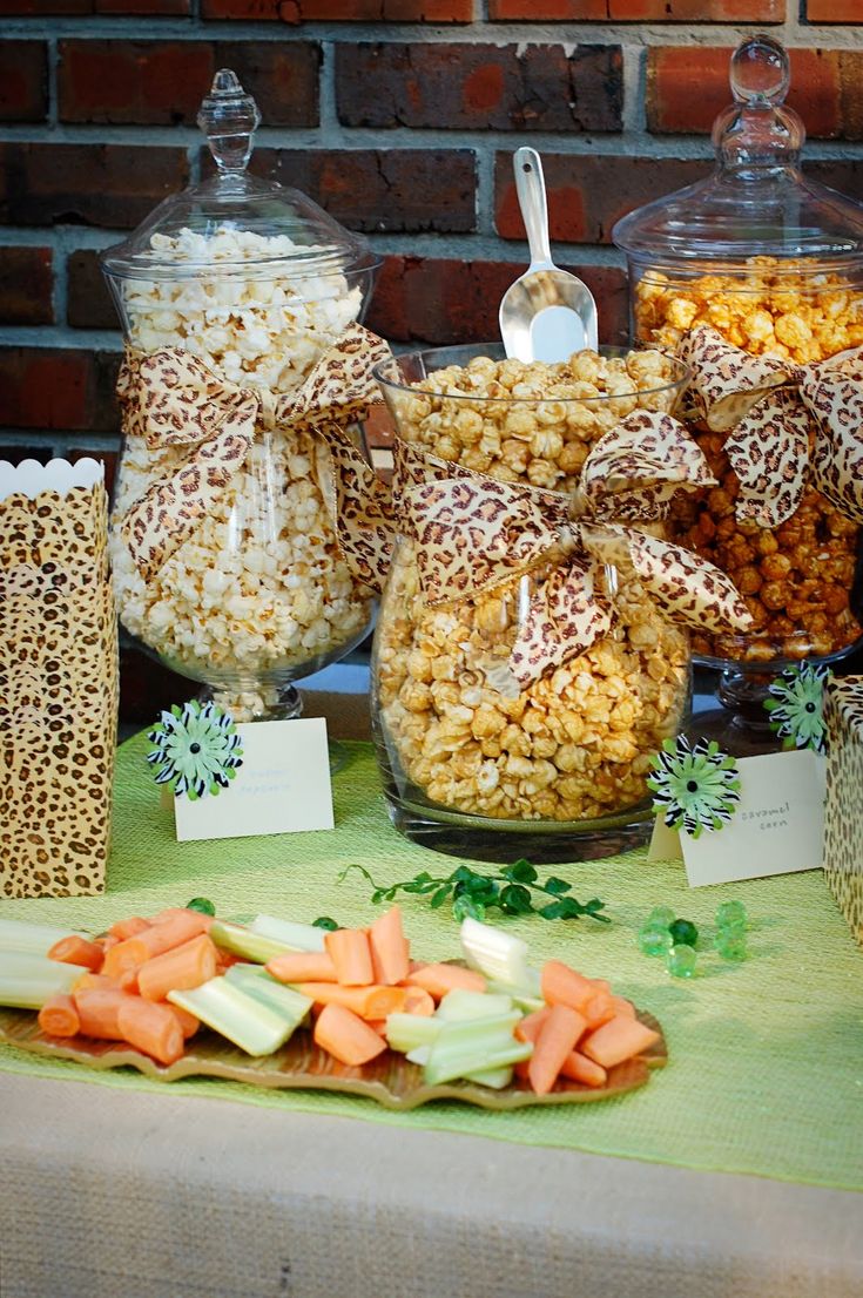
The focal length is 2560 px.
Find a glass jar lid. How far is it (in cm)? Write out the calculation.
Location: (236, 216)
Edge pixels: (156, 208), (364, 240)
Span in pixels = sqrt((364 - 156)^2 + (240 - 208)^2) = 210 px
True span: about 11.9 cm
Depth = focal length * true span / span in pixels = 2560 * 11.9 / 210 = 145.1 cm
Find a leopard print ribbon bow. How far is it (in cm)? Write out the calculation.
Location: (564, 540)
Edge pixels: (399, 527), (732, 585)
Span in pixels = sqrt((732 - 399)^2 + (585 - 527)^2) = 338 px
True span: about 17.2 cm
Depth = focal length * true span / span in pixels = 2560 * 17.2 / 338 = 130.3 cm
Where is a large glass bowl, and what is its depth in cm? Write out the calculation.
Location: (460, 648)
Edge pixels: (500, 347), (523, 854)
Span in pixels = sqrt((523 - 500)^2 + (854 - 347)^2) = 508 px
True span: about 26.4 cm
Depth = focal length * true span / span in pixels = 2560 * 26.4 / 508 = 133.0 cm
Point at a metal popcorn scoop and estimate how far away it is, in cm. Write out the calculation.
Location: (544, 285)
Edge pixels: (526, 148), (552, 362)
Span in pixels = sqrt((552 - 526)^2 + (362 - 148)^2) = 216 px
True span: about 12.3 cm
Depth = focal length * true span / span in pixels = 2560 * 12.3 / 216 = 145.8 cm
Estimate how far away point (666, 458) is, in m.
1.293
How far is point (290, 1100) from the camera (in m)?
1.131
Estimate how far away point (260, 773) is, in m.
1.422
